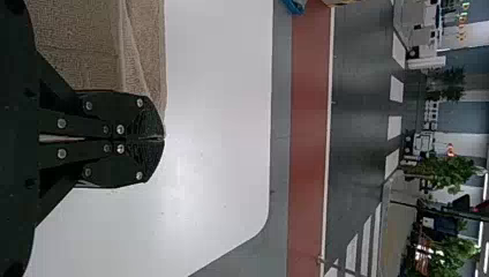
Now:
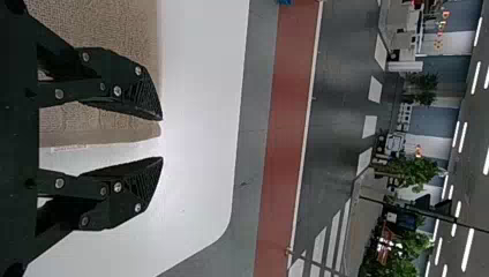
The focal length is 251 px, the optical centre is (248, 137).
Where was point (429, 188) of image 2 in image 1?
[467, 189]
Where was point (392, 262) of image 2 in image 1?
[434, 271]
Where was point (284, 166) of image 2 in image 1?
[309, 173]
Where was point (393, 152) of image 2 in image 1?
[423, 153]
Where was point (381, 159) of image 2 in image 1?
[410, 161]
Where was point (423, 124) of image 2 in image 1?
[453, 120]
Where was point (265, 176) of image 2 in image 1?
[291, 183]
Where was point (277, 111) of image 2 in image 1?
[298, 118]
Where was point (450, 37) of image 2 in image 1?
[473, 28]
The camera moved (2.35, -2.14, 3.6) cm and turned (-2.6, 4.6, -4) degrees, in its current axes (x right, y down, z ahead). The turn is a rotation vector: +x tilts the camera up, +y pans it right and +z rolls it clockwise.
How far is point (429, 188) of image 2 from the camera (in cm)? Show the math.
In image 1: (467, 189)
Lens distortion: small
With the camera's turn undone = (467, 189) rotated by (2.6, -4.6, 4) degrees = (429, 188)
Shift in x = 429 - 429 = 0 px, too small to triangulate
Depth by eye ~ 1201.7 cm
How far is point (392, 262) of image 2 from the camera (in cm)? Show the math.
In image 1: (434, 271)
Lens distortion: small
With the camera's turn undone = (434, 271) rotated by (2.6, -4.6, 4) degrees = (392, 261)
Shift in y = 261 - 262 = -1 px, too small to triangulate
Depth by eye ~ 895.9 cm
